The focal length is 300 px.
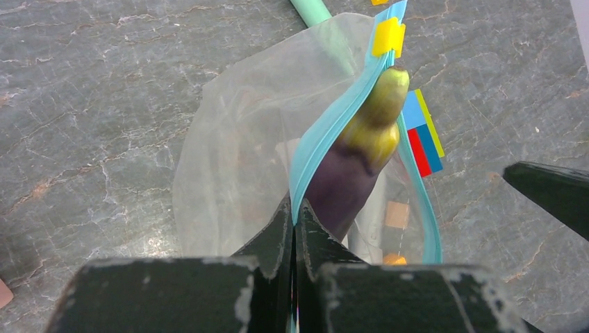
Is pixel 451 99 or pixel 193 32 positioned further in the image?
pixel 451 99

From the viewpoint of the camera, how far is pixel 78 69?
330mm

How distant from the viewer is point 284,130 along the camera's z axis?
0.376 metres

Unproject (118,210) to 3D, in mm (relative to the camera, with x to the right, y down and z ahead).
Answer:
(-196, 47, 323)

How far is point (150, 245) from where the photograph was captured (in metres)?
0.326

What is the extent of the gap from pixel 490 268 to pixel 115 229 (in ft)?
1.605

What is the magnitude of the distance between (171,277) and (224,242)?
0.333 metres

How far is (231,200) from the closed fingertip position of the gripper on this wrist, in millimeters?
221

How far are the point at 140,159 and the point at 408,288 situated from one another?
14.08 inches

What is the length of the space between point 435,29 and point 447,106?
122 mm

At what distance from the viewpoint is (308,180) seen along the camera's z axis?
0.422ft

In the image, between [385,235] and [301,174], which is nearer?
[301,174]

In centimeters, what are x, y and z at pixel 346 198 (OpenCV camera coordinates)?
(2.3, 1.5, 14.6)

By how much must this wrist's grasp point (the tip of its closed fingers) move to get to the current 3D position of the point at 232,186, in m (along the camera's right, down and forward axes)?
(-0.077, 0.005, 0.206)

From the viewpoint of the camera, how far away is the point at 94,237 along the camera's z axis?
31.4 cm

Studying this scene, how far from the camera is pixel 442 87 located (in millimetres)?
446

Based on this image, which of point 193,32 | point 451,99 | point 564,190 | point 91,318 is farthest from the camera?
point 451,99

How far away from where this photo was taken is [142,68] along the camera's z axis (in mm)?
347

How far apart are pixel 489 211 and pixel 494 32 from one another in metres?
0.292

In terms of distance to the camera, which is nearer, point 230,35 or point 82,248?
point 82,248

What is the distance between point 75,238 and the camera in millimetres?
310

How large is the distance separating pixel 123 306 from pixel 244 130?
34.5cm

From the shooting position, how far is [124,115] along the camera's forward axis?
1.102ft

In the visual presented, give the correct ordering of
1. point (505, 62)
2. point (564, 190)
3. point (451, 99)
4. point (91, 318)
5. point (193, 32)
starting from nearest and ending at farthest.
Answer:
point (91, 318), point (564, 190), point (193, 32), point (451, 99), point (505, 62)

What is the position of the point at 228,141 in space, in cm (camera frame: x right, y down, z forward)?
(-8.5, -3.1, 36.0)

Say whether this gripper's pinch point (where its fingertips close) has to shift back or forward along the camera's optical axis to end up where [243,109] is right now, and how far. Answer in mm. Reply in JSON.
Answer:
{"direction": "forward", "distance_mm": 220}

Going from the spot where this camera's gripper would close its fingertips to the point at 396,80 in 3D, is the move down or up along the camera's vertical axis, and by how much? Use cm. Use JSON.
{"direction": "up", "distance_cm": 5.1}
